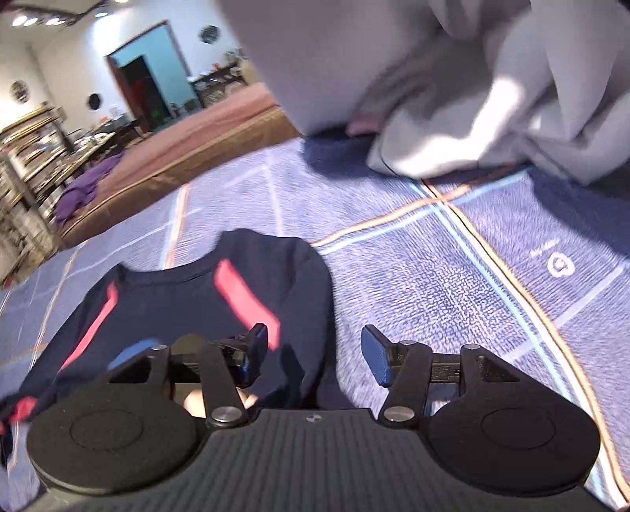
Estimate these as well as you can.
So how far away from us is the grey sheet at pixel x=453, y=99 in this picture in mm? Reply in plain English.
Estimated at 268 millimeters.
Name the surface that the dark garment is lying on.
A bluish-grey cloth with striped lines.
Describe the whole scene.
A black two-jawed gripper is held over a bluish-grey cloth patterned with orange, light blue and white lines. A dark navy garment with pinkish-red stripes lies on the cloth, and a bunched grey fabric is at the upper right. The background shows a room with white walls, cluttered shelves and a doorway, tilted in the view.
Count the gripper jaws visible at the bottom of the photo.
There are two gripper jaws.
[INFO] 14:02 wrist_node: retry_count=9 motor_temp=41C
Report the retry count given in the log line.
The retry count is 9.
